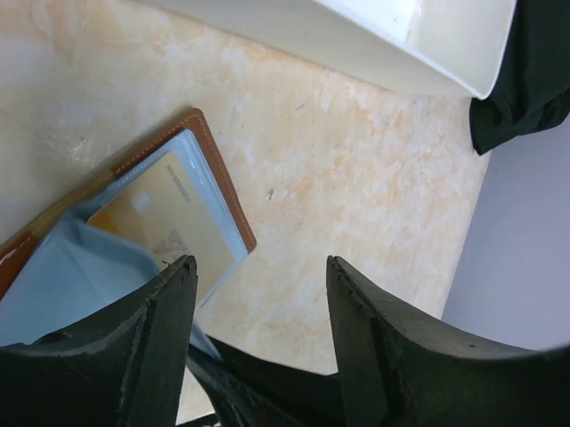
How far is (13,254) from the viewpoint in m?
0.146

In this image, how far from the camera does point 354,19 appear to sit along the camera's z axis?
0.154 metres

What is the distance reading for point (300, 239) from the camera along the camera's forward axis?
12.18 inches

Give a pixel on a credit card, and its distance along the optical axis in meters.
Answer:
[161,217], 0.197 meters

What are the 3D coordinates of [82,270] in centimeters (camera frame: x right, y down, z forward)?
(-8.9, 2.5, 16.2)

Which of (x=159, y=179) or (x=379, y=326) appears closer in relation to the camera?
(x=379, y=326)

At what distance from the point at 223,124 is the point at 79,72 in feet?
0.272

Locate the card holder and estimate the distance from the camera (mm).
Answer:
(66, 278), 158 mm

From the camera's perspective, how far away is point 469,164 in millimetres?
644

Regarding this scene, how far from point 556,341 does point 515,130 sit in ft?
1.264

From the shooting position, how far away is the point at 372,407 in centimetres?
8.8

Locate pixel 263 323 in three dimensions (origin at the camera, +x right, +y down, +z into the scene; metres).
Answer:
(-0.017, 0.085, 0.297)

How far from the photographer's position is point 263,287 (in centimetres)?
28.6

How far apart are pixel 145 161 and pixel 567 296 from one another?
77.7 centimetres

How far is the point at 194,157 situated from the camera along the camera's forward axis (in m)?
0.205

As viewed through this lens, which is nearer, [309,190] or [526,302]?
[309,190]

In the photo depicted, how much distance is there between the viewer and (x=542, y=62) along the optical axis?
21.68 inches

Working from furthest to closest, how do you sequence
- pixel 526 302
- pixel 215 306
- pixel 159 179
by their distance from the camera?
1. pixel 526 302
2. pixel 215 306
3. pixel 159 179

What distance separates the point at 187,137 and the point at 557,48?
0.594 m
